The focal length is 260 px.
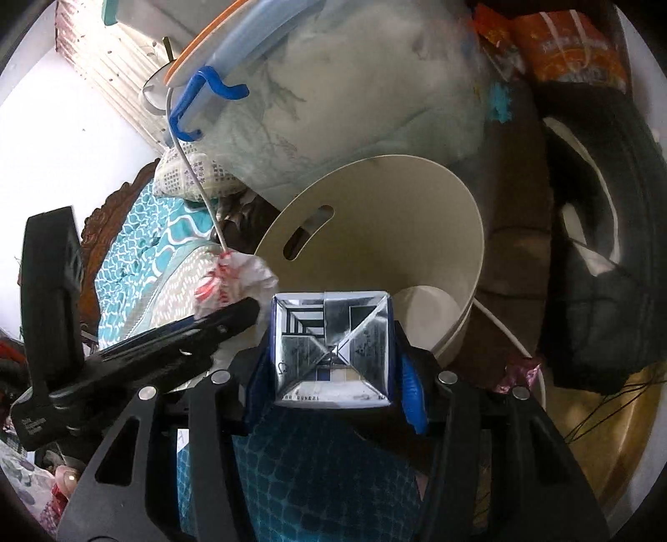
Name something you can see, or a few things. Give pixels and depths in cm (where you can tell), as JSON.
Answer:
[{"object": "dark blue milk carton", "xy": [332, 346], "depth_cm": 9.5}, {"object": "black tyre", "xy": [592, 250]}, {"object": "wrapper", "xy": [234, 279], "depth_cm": 16.5}]

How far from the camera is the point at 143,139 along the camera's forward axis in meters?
1.70

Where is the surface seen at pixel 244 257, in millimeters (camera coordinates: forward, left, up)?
(173, 61, 7)

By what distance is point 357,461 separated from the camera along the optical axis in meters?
0.15

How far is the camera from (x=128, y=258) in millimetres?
1356

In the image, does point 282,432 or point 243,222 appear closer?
point 282,432

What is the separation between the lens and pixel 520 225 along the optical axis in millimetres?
318

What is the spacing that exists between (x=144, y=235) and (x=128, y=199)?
79.4cm

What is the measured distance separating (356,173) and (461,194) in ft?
0.40

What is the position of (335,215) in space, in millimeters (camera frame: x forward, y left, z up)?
(298, -4, 61)

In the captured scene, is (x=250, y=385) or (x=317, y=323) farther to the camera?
(x=317, y=323)

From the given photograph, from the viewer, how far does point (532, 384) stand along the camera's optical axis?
200 millimetres

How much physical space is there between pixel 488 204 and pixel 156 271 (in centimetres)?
75.7

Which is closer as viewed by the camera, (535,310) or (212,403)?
(212,403)

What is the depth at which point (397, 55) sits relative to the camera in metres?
0.13

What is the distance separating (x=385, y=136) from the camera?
21.4 cm

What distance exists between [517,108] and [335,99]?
0.56m

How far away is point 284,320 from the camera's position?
0.10m
